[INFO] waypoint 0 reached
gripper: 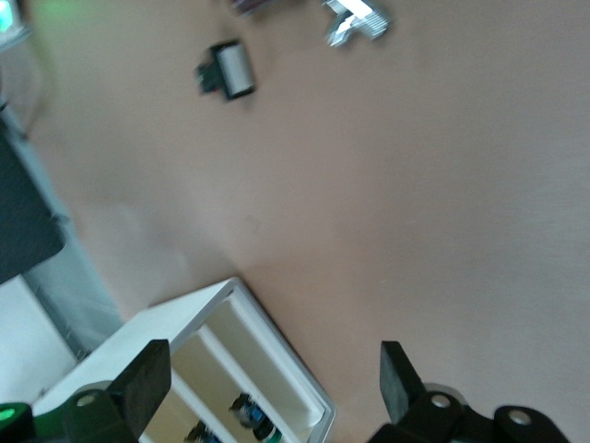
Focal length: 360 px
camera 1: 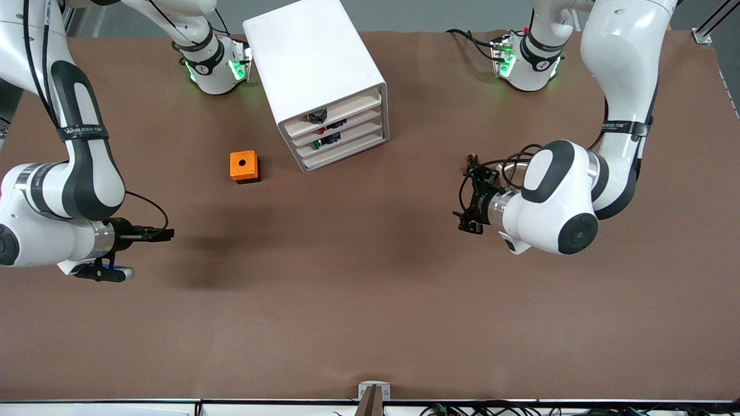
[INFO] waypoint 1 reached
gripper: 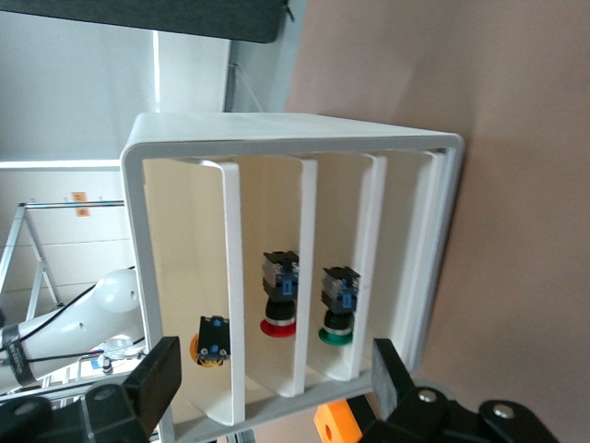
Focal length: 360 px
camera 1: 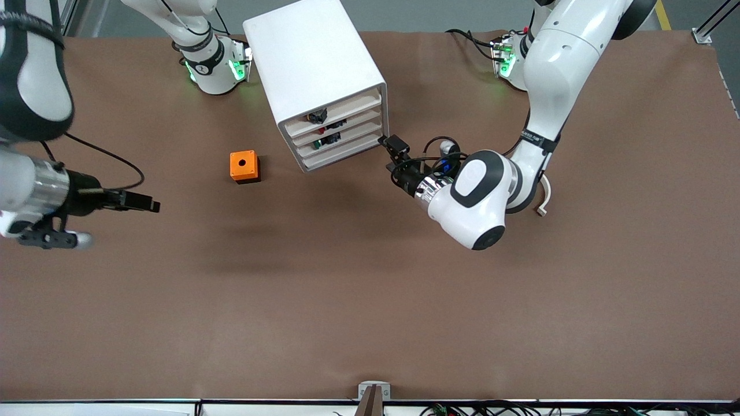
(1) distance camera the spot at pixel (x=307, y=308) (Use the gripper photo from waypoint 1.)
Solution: The depth is 13.1in.
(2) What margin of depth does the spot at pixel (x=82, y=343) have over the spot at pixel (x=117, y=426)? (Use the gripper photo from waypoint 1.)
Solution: Approximately 19.6in.
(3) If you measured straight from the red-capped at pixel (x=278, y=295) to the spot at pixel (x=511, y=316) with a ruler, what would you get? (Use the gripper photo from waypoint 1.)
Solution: Close to 8.0in.
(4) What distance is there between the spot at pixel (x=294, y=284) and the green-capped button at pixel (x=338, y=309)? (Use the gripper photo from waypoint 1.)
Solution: Somewhere around 2.5in.
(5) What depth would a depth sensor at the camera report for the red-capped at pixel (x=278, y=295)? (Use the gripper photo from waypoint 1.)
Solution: I'd estimate 13.0in.
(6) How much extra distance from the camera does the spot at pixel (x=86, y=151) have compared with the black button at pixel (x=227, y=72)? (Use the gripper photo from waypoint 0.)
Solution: 9.4in farther.
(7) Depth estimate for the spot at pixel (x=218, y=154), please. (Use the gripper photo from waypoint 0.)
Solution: Depth: 16.7in.
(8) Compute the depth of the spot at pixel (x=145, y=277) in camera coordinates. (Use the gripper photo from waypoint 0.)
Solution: Roughly 26.7in from the viewpoint.
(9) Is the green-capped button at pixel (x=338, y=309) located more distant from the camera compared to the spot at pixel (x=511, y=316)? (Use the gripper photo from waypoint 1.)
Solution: Yes
